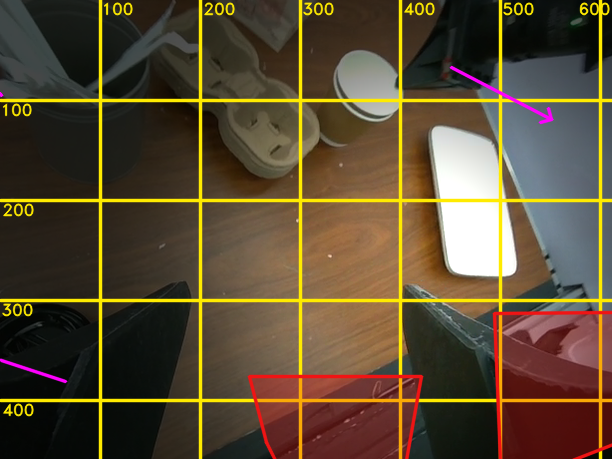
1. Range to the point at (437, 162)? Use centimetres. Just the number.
61.5
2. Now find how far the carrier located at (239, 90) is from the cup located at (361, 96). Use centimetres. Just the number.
14.2
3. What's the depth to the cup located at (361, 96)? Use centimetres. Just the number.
45.5
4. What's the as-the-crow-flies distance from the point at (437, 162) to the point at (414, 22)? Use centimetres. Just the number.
31.4
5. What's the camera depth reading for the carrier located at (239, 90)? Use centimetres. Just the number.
45.2
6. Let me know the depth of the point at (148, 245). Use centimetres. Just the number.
43.6
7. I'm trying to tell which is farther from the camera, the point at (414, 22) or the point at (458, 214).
point at (414, 22)
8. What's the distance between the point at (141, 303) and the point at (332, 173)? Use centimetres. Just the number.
46.7
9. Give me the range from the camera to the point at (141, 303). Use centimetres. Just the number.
11.8
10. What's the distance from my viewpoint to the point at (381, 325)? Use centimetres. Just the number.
53.2
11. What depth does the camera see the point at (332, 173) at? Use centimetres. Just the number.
56.5
